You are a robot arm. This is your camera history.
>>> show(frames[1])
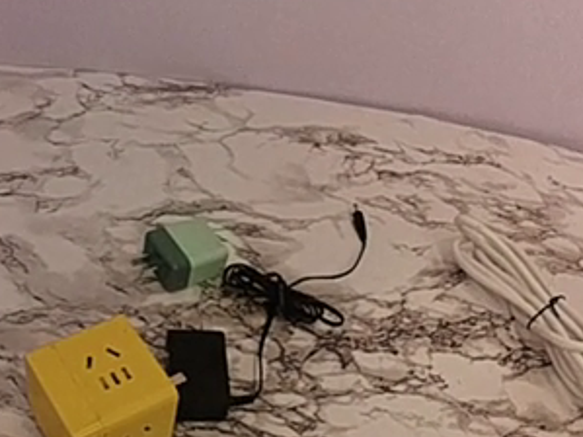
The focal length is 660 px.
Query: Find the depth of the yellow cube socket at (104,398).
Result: 0.298 metres.
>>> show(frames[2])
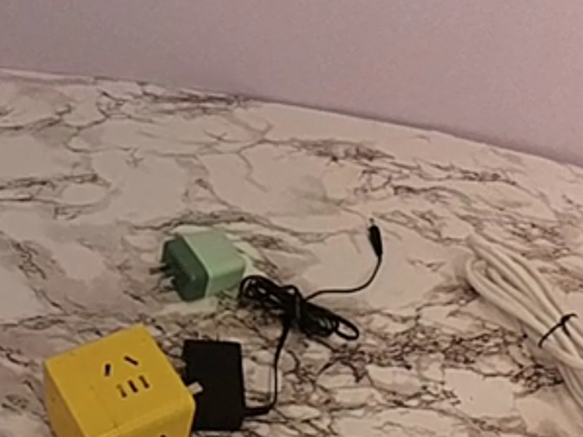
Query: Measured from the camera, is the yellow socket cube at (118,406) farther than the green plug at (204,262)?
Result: No.
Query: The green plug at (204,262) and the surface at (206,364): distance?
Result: 0.080 metres.
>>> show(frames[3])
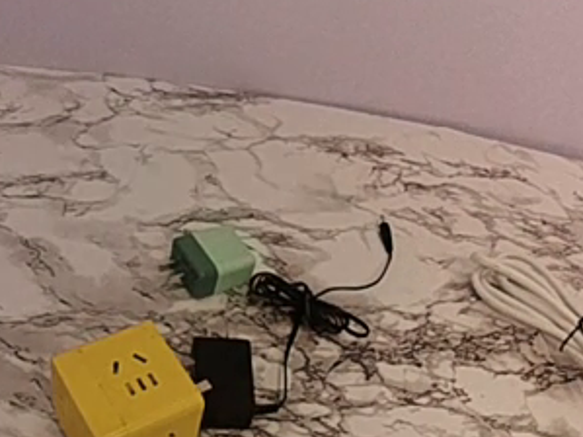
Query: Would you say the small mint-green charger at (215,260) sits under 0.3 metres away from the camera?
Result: No.
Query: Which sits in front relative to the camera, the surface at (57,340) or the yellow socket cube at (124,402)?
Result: The yellow socket cube at (124,402).
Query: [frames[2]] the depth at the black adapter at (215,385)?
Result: 0.365 metres.
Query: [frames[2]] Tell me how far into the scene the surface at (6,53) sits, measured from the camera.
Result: 0.593 metres.
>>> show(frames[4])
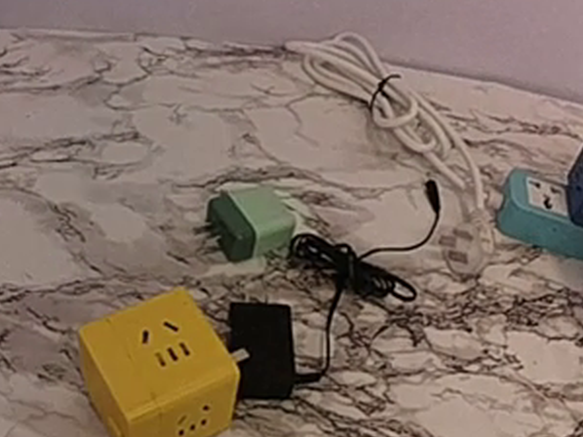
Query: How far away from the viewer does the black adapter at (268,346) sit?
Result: 0.351 metres.
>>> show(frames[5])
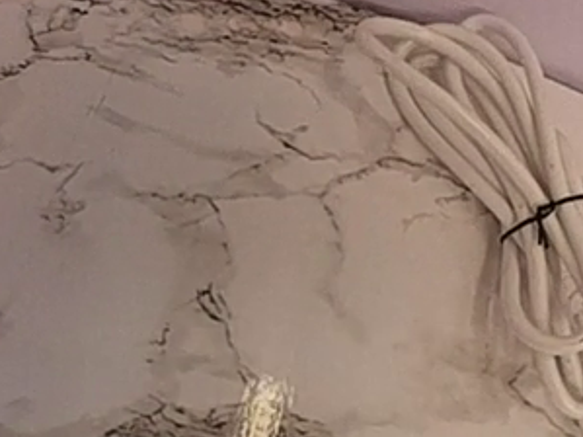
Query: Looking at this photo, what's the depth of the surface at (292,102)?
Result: 0.258 metres.
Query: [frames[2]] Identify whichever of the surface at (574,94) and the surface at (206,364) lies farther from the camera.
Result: The surface at (574,94).
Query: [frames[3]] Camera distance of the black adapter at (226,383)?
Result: 0.365 metres.
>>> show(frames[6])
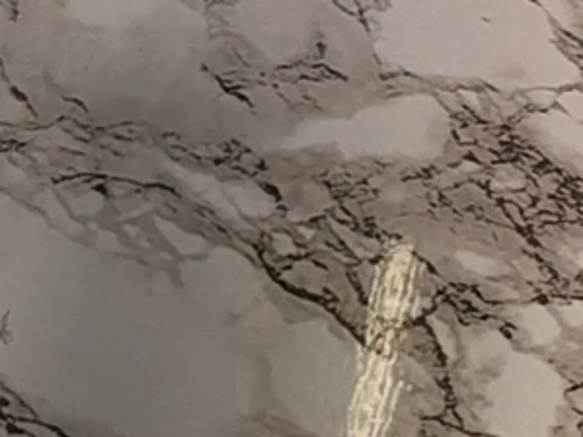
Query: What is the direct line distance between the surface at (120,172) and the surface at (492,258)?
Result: 0.091 metres.
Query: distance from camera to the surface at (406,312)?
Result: 0.148 metres.
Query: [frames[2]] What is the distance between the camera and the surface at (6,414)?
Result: 0.340 metres.
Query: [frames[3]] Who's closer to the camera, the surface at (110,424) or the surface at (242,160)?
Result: The surface at (110,424).
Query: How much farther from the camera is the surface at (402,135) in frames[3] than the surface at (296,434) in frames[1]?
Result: 0.286 metres.
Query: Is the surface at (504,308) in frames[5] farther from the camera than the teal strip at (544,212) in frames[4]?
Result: No.
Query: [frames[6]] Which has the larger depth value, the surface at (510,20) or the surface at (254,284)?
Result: The surface at (510,20).
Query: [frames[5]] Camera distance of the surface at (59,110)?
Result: 0.234 metres.
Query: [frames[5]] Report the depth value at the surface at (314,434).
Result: 0.210 metres.
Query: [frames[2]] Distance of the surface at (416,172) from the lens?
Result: 0.634 metres.
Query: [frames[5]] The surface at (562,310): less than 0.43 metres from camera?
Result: Yes.
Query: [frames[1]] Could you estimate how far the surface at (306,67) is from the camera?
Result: 0.656 metres.
